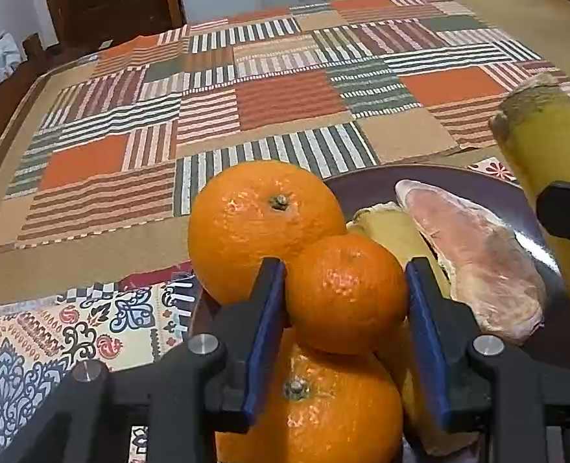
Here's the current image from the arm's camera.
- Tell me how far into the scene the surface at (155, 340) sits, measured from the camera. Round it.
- About 19 cm from the camera.
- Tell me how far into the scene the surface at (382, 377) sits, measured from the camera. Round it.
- About 12 cm from the camera.
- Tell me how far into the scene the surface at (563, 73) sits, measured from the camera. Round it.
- About 65 cm from the camera.
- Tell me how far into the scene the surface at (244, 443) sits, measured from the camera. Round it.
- About 10 cm from the camera.
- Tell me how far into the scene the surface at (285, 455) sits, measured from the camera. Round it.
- About 10 cm from the camera.
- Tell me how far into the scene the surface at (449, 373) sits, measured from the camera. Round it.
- About 7 cm from the camera.
